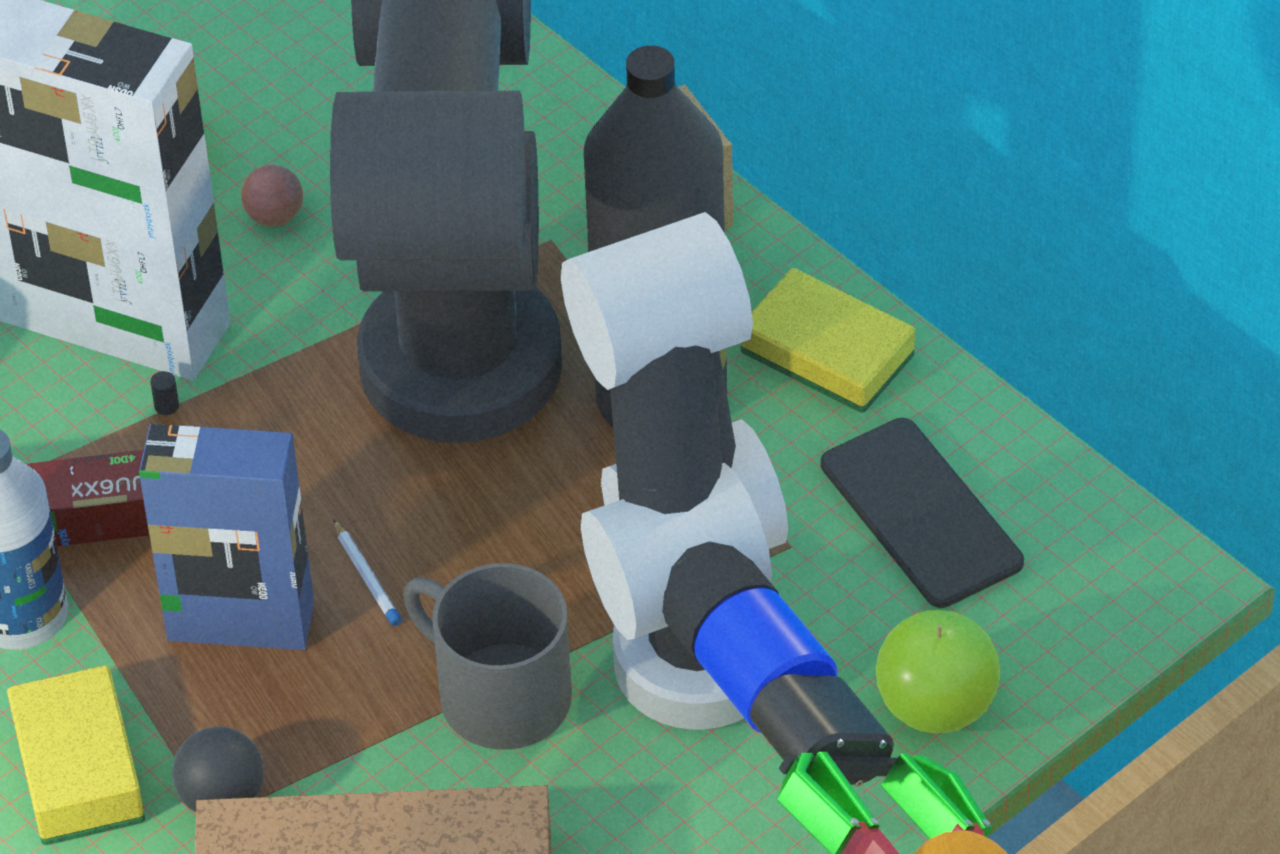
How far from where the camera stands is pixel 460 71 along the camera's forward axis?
9.388 feet

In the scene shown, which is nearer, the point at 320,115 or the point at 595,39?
the point at 320,115

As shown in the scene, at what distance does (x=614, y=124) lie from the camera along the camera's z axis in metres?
2.865

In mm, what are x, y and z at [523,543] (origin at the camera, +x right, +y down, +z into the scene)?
(-76, 76, 2994)

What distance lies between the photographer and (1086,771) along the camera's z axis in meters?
3.728

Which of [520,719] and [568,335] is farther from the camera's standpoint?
[568,335]

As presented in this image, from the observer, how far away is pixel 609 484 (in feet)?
9.186

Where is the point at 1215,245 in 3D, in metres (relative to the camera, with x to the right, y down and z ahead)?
(0.395, -0.125, 3.166)

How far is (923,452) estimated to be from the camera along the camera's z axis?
3.026m

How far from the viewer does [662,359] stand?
2.702 m

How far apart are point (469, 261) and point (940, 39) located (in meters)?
0.512

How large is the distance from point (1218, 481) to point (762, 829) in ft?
2.069

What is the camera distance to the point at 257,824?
2.797m

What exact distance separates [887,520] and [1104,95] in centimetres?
37.6

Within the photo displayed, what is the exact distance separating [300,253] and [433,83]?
1.175 feet

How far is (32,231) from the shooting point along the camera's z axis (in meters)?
3.042

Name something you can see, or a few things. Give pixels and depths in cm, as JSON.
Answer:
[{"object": "phone", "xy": [922, 512], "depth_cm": 299.3}, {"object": "sponge", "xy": [76, 755], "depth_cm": 284.7}]

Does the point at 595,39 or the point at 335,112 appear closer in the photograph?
the point at 335,112
